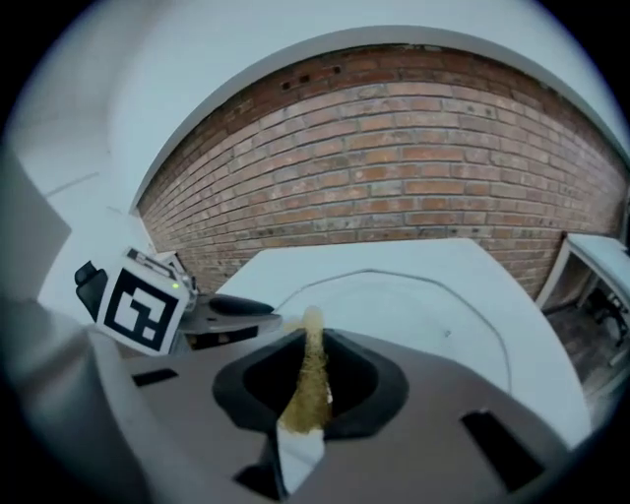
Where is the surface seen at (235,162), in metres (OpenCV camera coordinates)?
(-0.371, -0.421, 0.572)

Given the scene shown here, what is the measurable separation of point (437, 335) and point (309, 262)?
37.1cm

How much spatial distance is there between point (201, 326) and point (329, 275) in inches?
12.27

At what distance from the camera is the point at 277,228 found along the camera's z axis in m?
0.691

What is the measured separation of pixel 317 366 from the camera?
0.094m

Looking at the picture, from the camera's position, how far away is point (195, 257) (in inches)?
42.08

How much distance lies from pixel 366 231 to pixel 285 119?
53.8 cm

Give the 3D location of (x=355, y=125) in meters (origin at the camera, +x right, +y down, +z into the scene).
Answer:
(0.131, -0.432, 0.398)

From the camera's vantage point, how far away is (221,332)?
12.1 cm

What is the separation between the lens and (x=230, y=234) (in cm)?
80.0

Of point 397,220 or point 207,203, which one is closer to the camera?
point 397,220

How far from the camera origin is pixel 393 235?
55.3cm

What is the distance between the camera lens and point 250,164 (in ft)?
1.846

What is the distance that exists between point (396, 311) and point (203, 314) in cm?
28.8

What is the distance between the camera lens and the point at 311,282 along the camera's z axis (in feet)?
1.245

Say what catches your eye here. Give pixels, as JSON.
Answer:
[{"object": "sponge", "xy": [310, 380]}]

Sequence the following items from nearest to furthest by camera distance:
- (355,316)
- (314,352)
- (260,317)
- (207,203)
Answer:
(314,352) < (260,317) < (355,316) < (207,203)

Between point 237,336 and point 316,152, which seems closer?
point 237,336
